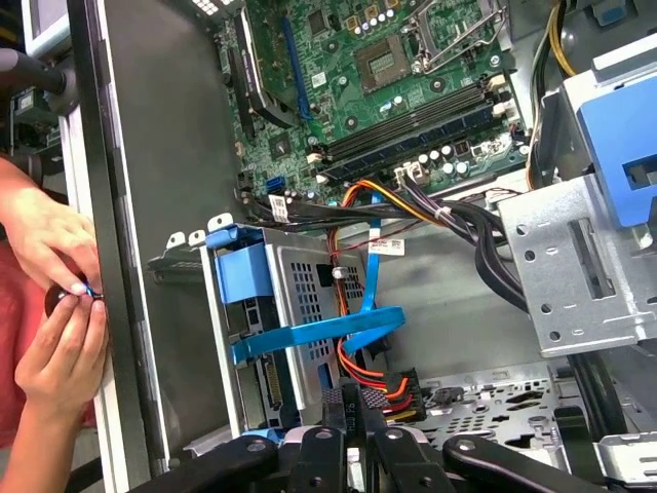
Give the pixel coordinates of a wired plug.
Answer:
(382, 388)

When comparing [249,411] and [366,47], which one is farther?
[366,47]

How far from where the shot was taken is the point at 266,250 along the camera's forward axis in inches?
8.79

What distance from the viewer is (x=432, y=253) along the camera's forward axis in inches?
13.12

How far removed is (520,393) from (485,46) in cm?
25.0

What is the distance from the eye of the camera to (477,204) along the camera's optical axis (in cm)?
31.2

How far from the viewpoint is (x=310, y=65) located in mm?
373

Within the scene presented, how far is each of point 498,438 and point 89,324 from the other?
447 millimetres

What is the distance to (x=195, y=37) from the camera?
394 millimetres

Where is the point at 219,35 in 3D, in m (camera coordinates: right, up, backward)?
(-0.113, 0.228, -0.423)

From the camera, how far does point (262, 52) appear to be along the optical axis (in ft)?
1.057

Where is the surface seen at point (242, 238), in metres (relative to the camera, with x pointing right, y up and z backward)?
(-0.048, 0.008, -0.232)

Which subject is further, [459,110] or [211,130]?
[211,130]

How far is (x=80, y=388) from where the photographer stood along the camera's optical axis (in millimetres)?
475

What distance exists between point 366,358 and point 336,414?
17.7 centimetres

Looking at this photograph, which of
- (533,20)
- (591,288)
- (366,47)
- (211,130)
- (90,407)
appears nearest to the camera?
(591,288)

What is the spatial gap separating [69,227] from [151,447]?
372 millimetres

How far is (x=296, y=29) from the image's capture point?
0.382 m
